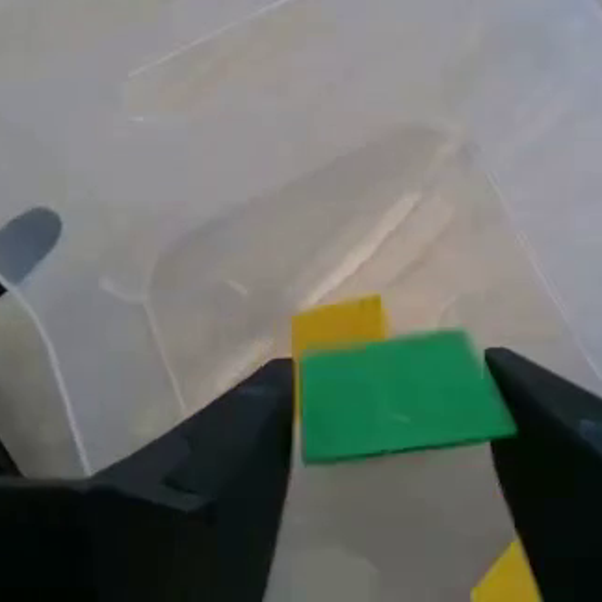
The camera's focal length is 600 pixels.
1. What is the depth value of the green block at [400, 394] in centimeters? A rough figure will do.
9
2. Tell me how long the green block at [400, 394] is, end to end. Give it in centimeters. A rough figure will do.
3
